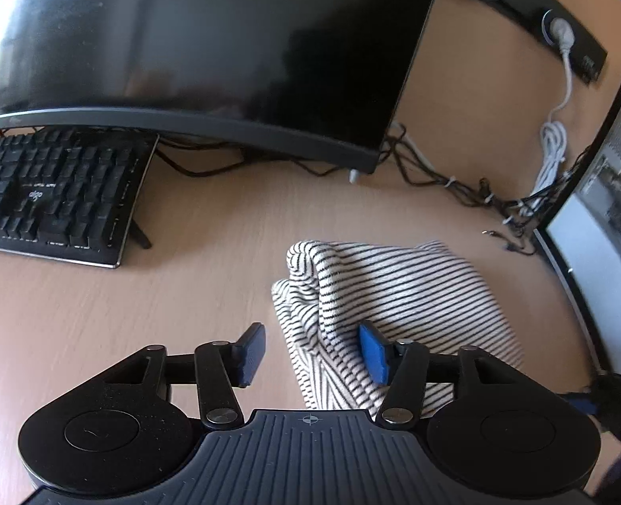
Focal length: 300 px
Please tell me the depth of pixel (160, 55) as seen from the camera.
14.5 centimetres.
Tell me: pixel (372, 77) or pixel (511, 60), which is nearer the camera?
Pixel (372, 77).
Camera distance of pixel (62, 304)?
15.9 centimetres.
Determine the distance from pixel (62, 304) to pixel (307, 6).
26.0 centimetres.
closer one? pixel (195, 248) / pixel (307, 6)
Pixel (307, 6).
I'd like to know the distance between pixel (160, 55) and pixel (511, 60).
42.5 centimetres.
